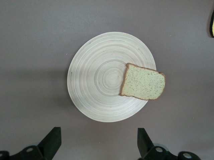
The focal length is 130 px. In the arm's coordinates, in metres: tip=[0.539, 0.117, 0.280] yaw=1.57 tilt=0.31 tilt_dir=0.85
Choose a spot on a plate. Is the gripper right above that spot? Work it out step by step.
Plate: pixel (103, 90)
Going straight down, the gripper lands at: (85, 78)
Gap right in the image ~ 0.062 m
Gap up in the image ~ -0.051 m
Image right, in the arm's axes = (cos(yaw), sin(yaw)) = (cos(1.57), sin(1.57)) = (0.001, 1.000)
Image up, in the arm's axes = (-sin(yaw), cos(yaw)) = (-1.000, 0.001)
Move = gap right * image right + gap up * image up = 0.062 * (0.001, 1.000) + (-0.051) * (-1.000, 0.001) = (0.051, 0.062) m
New position = tip + move = (0.539, 0.117) + (0.051, 0.062) = (0.590, 0.179) m
Distance to move = sqrt(0.051**2 + 0.062**2) = 0.080 m
Lined up (within 0.02 m)? 0.080 >= 0.02, so no
